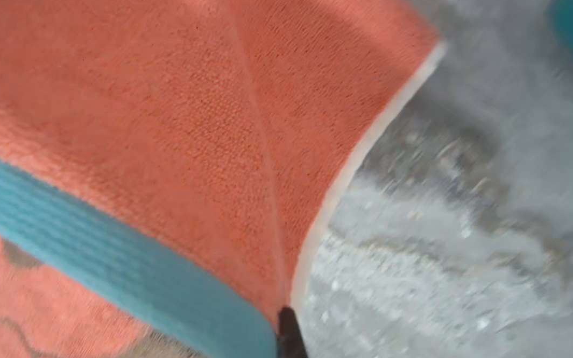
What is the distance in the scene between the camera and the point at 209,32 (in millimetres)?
132

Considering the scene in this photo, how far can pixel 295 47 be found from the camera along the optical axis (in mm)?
136

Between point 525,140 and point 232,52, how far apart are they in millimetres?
145

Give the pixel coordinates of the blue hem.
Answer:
[90,220]

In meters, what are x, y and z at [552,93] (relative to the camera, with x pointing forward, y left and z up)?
(0.171, -0.124, 0.038)

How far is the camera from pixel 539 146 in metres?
0.18

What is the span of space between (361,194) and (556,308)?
4.40 inches

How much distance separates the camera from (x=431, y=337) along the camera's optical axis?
20.5 cm

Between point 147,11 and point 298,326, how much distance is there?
113 millimetres

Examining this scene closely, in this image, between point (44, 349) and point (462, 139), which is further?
point (44, 349)

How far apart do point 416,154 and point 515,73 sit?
0.188ft

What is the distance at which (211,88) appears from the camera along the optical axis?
12.8cm

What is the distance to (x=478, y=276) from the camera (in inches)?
7.71

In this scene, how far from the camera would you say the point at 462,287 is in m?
0.20

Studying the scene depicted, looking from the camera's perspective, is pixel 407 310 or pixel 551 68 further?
pixel 407 310

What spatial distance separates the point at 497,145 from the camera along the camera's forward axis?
0.585 feet

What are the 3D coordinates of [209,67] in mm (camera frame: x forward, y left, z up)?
(130, 29, 39)

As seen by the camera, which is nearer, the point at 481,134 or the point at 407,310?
the point at 481,134
